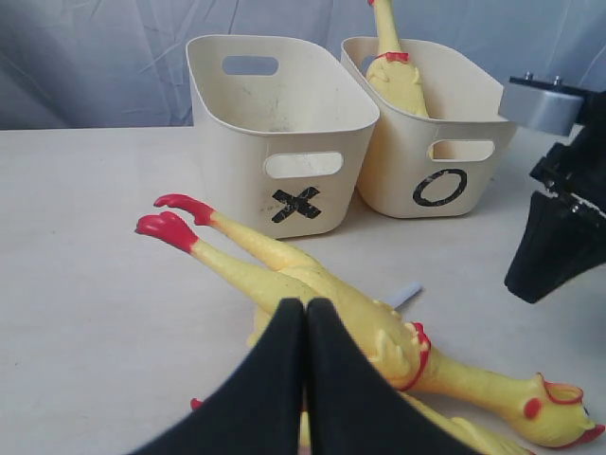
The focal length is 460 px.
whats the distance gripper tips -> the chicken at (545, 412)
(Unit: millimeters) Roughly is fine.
307 millimeters
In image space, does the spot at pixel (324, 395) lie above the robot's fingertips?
no
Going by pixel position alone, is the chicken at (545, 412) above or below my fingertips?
below
